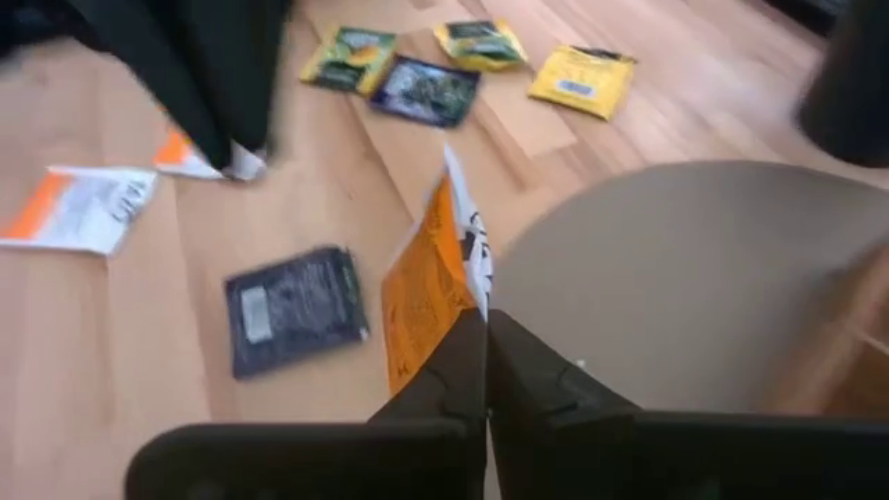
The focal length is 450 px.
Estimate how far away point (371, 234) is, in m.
0.285
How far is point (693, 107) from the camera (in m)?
0.340
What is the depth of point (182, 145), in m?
0.327
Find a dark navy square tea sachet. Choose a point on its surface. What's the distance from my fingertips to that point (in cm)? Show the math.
Where the fingertips would meet: pixel (484, 329), depth: about 10.9 cm
Dark navy square tea sachet: pixel (295, 299), depth: about 25.4 cm
Forward = object depth - fingertip depth = 25.4 - 10.9 = 14.5 cm
Right of the fingertips: about -9.2 cm
Down from the fingertips: about 0.8 cm
Total distance = sqrt(forward^2 + right^2 + down^2) = sqrt(14.5^2 + (-9.2)^2 + 0.8^2) = 17.2 cm
